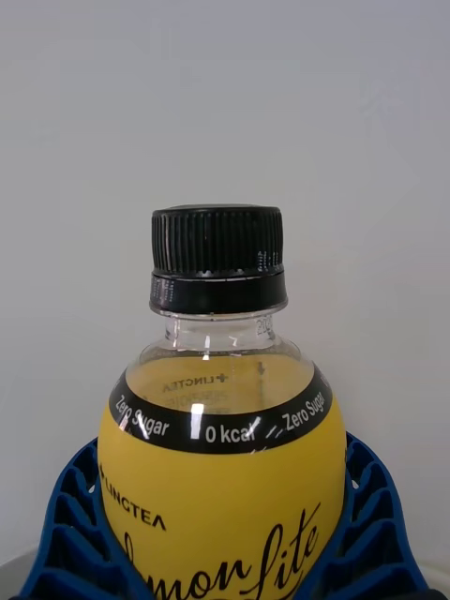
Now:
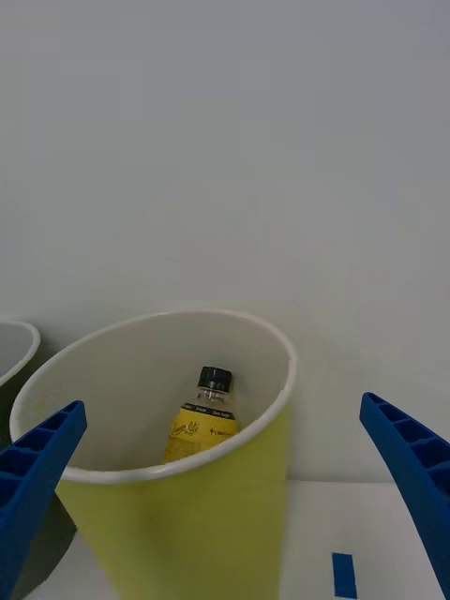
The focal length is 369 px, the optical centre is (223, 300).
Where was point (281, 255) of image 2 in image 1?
out of view
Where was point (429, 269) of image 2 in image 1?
out of view
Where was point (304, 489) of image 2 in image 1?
out of view
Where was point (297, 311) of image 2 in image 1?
out of view
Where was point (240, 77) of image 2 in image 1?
out of view
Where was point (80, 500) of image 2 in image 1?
out of view
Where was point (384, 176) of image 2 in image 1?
out of view
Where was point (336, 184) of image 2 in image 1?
out of view
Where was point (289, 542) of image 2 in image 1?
out of view
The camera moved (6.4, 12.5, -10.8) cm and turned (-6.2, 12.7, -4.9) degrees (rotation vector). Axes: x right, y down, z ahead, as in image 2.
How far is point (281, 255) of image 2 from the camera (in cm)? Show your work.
Same point in image 1: out of view, so can't triangulate
Depth by eye ≈ 32.9 cm
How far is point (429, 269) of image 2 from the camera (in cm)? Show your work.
Same point in image 1: out of view, so can't triangulate
Depth by eye ≈ 31.5 cm
